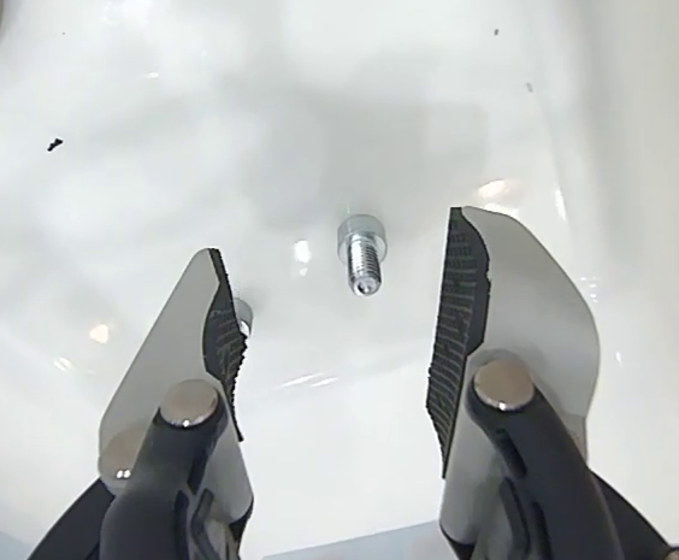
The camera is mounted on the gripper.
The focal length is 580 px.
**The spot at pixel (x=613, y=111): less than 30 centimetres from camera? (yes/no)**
Yes.

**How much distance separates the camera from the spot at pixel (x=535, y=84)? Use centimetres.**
The spot at pixel (x=535, y=84) sits about 12.3 centimetres away.

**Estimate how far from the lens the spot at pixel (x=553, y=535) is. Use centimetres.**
Approximately 6.7 centimetres.

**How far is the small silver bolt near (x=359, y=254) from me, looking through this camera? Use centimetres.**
Around 14.1 centimetres.

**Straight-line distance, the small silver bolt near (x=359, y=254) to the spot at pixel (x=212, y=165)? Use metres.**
Somewhere around 0.040 metres.

